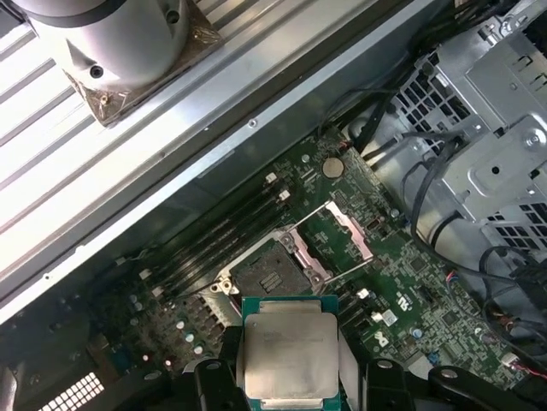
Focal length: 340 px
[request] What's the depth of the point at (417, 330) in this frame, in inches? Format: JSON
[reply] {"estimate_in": 12.2}
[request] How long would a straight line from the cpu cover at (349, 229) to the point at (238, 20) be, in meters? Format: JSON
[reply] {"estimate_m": 0.256}
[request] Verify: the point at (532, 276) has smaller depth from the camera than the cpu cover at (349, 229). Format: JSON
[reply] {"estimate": true}
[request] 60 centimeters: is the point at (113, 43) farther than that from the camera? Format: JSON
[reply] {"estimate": false}
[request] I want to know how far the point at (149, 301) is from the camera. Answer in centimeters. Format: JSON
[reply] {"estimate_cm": 32.5}
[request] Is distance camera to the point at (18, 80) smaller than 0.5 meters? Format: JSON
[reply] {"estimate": true}
